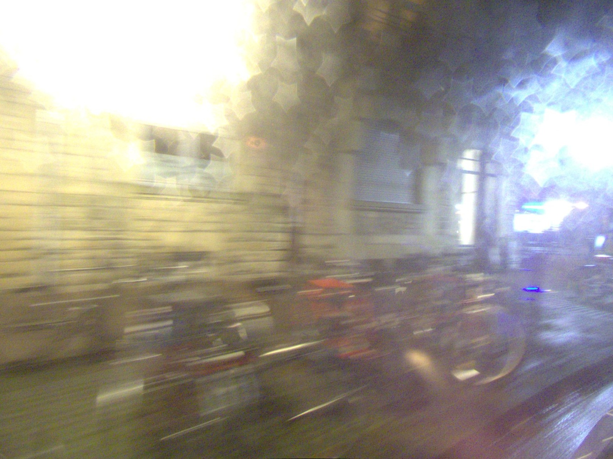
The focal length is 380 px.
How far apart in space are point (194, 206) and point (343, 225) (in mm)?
3507

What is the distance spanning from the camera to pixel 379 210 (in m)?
9.24

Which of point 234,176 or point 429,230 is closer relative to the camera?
point 234,176

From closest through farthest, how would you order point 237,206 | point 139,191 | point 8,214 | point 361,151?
1. point 8,214
2. point 139,191
3. point 237,206
4. point 361,151

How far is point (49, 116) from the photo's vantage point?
223 inches

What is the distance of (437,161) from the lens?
32.1 feet

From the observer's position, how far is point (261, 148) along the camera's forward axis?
7.63 m

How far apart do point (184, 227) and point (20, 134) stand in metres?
2.62

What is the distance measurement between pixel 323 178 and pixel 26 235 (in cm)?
544

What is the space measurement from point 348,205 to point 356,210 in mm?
257

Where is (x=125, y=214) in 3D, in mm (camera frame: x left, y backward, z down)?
(2914, -6163, -237)

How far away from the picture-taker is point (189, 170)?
23.2 ft

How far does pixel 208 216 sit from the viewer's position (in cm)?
696

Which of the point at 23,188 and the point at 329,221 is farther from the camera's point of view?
the point at 329,221

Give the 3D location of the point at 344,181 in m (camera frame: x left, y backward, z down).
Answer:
(-0.88, -8.75, -1.07)

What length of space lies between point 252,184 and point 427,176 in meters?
4.89

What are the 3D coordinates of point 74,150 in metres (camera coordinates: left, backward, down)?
(3.45, -5.72, -1.13)

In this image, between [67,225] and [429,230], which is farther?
[429,230]

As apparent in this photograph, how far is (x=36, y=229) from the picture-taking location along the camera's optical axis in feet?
18.5

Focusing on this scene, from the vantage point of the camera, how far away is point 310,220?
27.5 feet

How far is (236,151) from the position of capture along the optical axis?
7.49 meters

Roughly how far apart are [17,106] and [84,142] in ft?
2.98

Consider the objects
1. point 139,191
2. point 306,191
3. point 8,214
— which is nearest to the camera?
point 8,214
